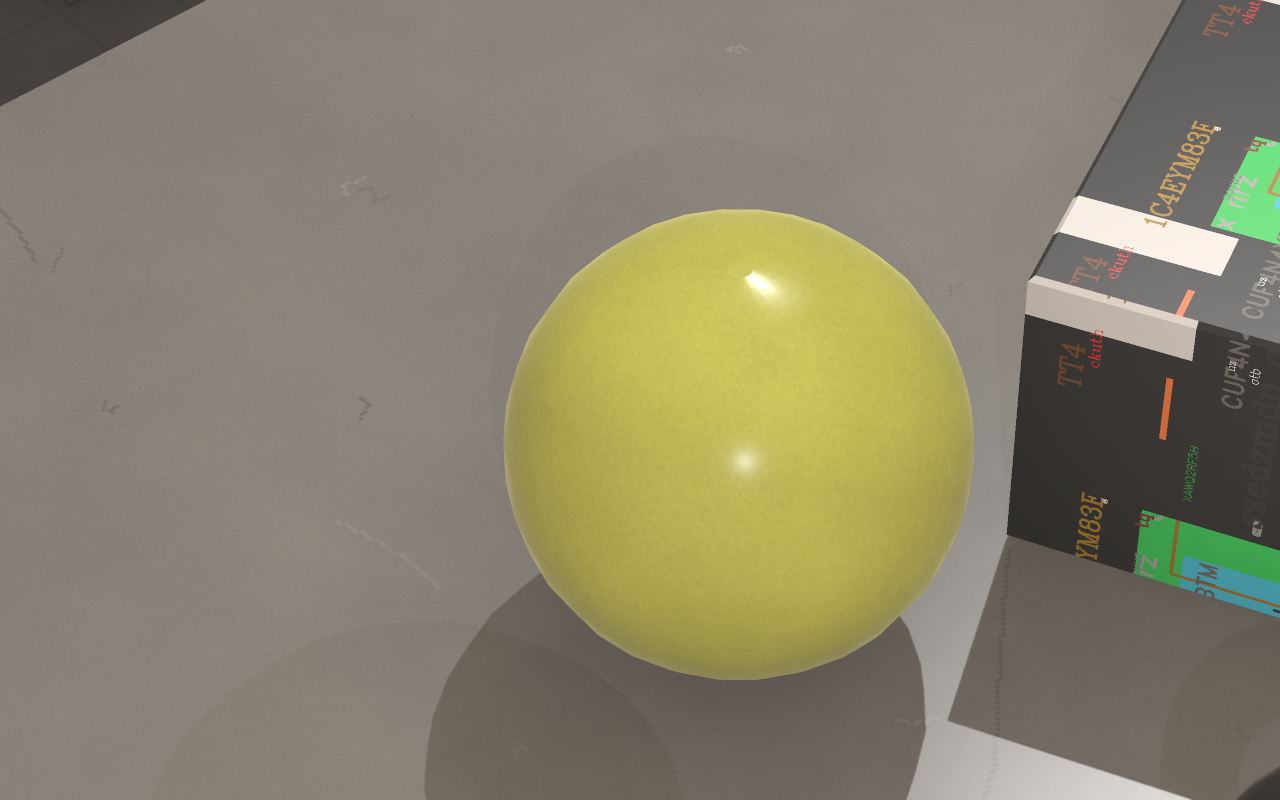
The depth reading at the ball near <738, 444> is 47.1 centimetres.
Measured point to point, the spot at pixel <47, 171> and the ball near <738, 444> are 17.8 centimetres apart.
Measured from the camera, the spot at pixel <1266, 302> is 49.5 centimetres away.
